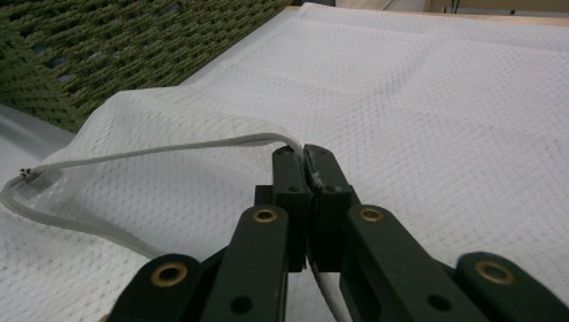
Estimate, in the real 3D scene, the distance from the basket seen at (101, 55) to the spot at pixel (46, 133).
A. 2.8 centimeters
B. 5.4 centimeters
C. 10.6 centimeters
C. 10.6 centimeters
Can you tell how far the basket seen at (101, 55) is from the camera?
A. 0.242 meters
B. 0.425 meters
A. 0.242 meters
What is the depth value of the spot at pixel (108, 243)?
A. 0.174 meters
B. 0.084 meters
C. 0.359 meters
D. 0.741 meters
A. 0.174 meters
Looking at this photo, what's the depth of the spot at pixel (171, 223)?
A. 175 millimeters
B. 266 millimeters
A. 175 millimeters
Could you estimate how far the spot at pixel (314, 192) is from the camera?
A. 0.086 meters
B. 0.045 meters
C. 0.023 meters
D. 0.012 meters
A. 0.086 meters
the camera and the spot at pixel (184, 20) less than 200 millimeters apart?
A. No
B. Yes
A. No
